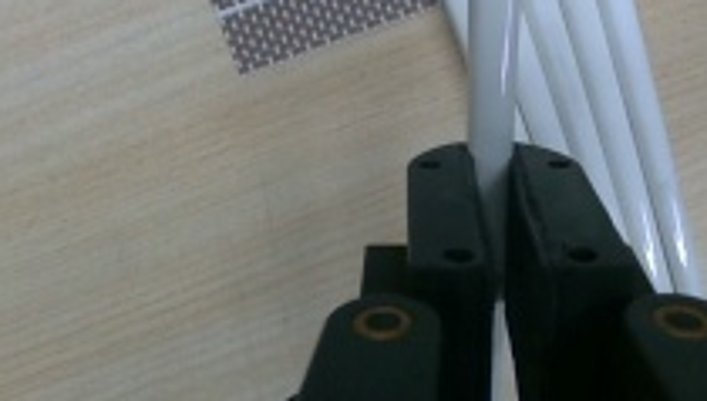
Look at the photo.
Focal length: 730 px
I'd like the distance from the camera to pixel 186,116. about 6 in
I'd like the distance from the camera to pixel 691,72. about 6 in
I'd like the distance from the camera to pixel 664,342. about 3 in
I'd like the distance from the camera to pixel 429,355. about 3 in
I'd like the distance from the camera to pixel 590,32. about 5 in
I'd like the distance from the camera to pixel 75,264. about 6 in
